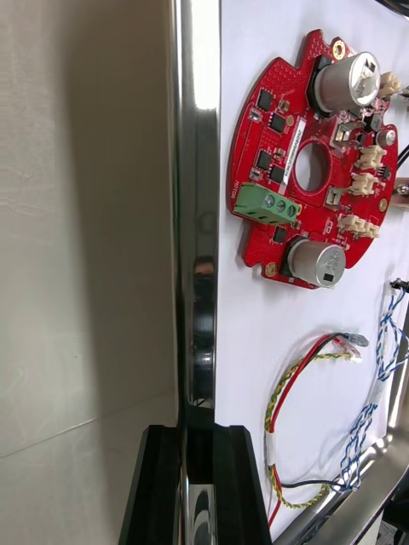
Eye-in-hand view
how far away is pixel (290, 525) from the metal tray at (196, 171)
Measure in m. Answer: It comes to 0.321m.
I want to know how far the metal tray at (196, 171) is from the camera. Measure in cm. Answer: Roughly 7.0cm from the viewpoint.
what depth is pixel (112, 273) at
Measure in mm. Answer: 123mm, roughly.
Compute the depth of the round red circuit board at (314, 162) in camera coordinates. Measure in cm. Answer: Roughly 16.9cm.
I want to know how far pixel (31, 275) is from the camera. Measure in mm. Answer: 108mm from the camera.
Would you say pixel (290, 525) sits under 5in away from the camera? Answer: no
